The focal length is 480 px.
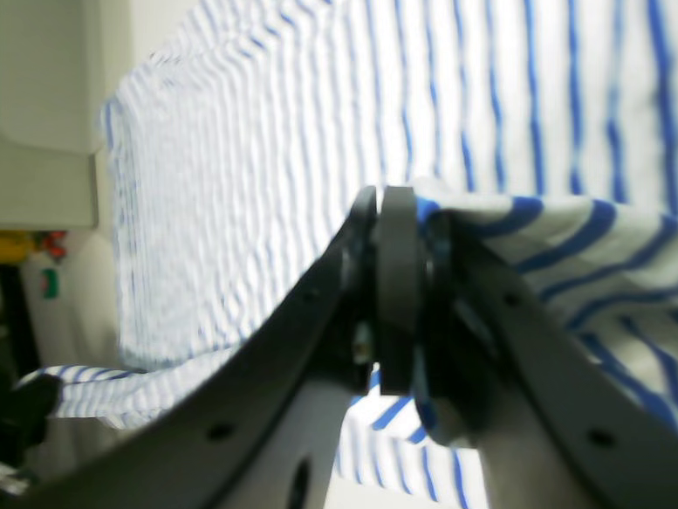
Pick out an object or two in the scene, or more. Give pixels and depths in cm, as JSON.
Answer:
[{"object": "T-shirt", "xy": [511, 79], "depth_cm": 20.5}]

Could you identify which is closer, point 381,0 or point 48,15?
point 381,0

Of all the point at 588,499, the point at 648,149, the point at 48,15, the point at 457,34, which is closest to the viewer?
the point at 588,499

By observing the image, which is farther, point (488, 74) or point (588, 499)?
point (488, 74)

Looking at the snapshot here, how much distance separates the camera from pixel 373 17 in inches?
10.74

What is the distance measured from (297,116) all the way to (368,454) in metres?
0.223

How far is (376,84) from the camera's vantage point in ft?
0.890

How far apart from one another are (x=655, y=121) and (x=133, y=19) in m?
0.578

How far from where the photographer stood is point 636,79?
16.5 cm

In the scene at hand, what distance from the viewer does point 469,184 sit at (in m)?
0.223

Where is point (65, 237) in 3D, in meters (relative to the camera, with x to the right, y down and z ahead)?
(-0.432, -0.027, 0.840)

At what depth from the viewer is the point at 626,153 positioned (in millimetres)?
167

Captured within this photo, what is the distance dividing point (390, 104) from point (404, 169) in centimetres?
3.8

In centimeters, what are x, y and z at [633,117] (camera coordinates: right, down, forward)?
(11.0, -5.1, 16.6)

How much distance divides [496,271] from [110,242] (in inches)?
25.61

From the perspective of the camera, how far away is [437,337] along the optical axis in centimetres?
9.1

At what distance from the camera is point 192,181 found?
46.8cm

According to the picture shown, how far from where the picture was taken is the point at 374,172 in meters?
0.274
